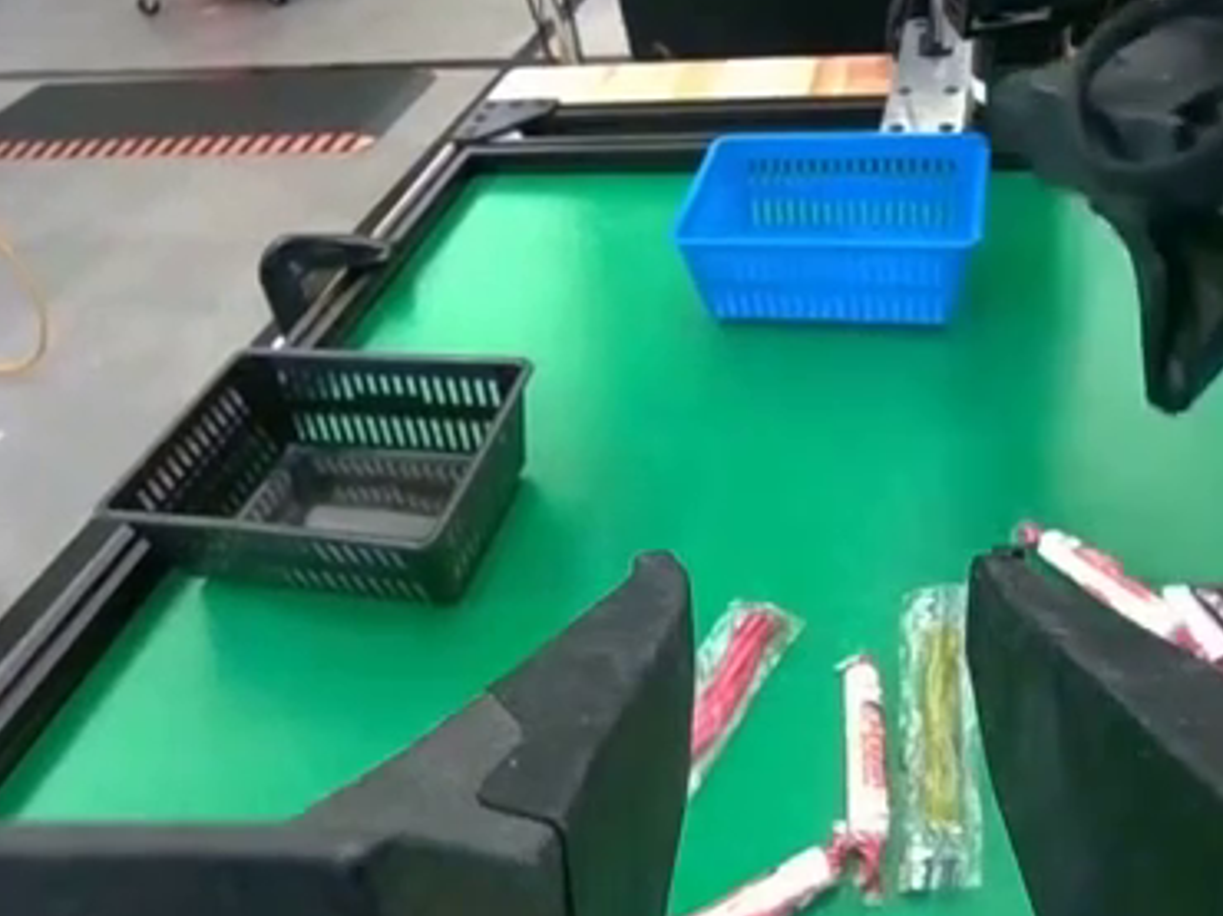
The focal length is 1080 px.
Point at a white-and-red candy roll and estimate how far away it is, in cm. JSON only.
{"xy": [864, 834], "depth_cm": 33.2}
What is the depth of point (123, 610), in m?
0.450
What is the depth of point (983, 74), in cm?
65.1
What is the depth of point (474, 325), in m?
0.593
